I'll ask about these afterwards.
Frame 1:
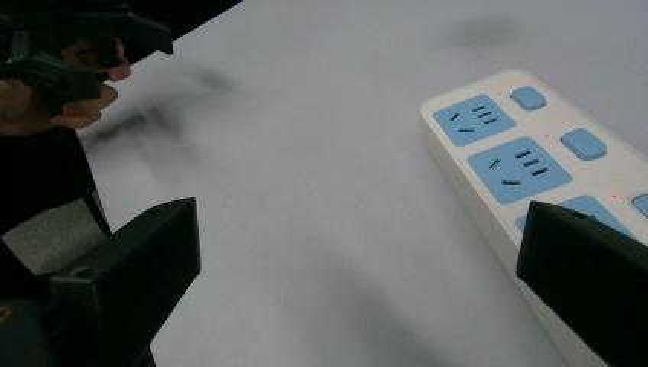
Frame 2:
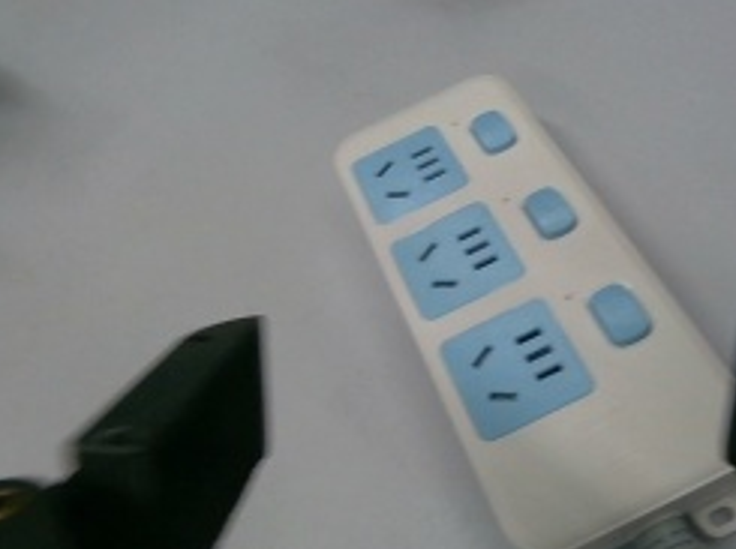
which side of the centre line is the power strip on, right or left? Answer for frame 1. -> right
